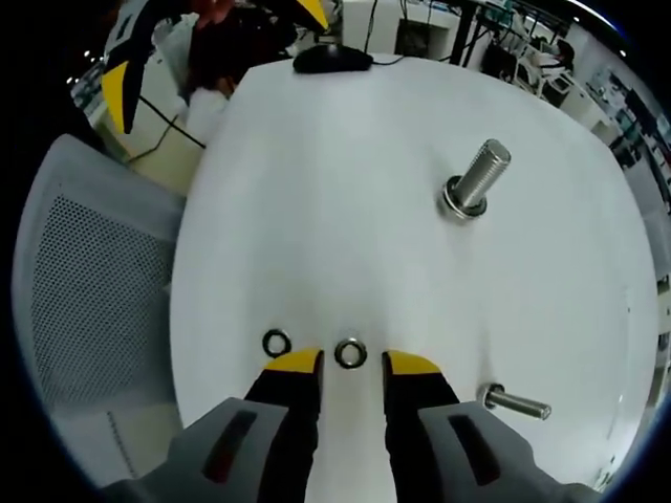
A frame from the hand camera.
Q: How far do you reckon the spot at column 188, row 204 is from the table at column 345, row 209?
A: 144 millimetres.
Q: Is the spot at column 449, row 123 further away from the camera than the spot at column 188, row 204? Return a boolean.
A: True
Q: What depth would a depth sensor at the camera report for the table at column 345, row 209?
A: 156 millimetres.
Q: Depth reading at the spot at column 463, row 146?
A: 179 millimetres.
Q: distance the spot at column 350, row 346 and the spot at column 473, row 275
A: 97 millimetres.
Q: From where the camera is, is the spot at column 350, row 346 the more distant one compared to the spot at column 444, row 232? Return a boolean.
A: False
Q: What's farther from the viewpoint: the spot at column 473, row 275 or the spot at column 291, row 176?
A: The spot at column 291, row 176.
